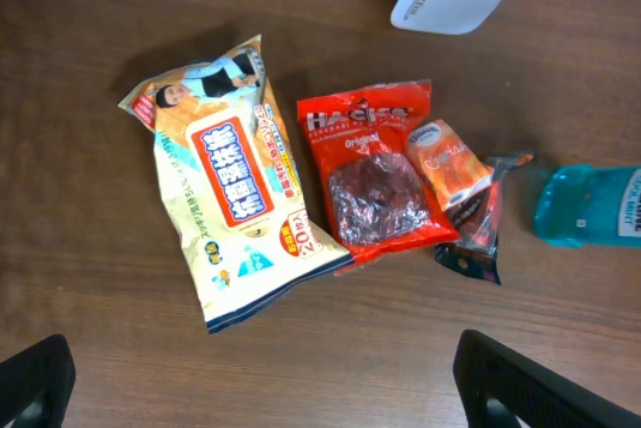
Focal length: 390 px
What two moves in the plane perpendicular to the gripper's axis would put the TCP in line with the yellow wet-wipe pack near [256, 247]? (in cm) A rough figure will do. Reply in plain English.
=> The in-plane displacement from the gripper axis to the yellow wet-wipe pack near [256, 247] amounts to 1 cm to the left and 10 cm down.
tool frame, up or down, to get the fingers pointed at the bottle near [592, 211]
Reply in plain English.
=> To aim directly at the bottle near [592, 211], the end effector must shift, in its own frame, down.
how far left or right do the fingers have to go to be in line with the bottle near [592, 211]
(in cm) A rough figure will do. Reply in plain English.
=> Laterally, the bottle near [592, 211] lies away from the gripper tips by 26 cm to the right.
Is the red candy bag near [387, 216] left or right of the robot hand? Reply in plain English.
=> From the hand's current position, the red candy bag near [387, 216] is to the right.
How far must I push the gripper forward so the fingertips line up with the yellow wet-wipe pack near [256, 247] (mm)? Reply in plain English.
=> The yellow wet-wipe pack near [256, 247] lies ahead of the gripper tips, along the gripper axis, by 213 mm.
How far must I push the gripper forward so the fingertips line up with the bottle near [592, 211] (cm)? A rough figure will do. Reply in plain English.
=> Along the tool axis, the bottle near [592, 211] sits beyond the tool tip by 21 cm.
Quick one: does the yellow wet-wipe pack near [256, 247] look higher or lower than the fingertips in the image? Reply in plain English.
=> In the image, the yellow wet-wipe pack near [256, 247] appears higher than the fingertips.
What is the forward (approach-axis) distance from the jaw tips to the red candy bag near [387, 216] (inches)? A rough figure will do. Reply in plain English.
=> Moving straight along its axis, the tool tip reaches the level of the red candy bag near [387, 216] after 9 in.
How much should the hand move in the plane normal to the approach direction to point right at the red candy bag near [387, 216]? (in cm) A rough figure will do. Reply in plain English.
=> The alignment correction needed for the red candy bag near [387, 216] in the tool frame is 10 cm to the right and 7 cm down.
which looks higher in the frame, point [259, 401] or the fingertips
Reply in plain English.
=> In the frame, the fingertips appear higher than point [259, 401].
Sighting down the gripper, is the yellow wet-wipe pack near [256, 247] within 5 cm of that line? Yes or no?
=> No
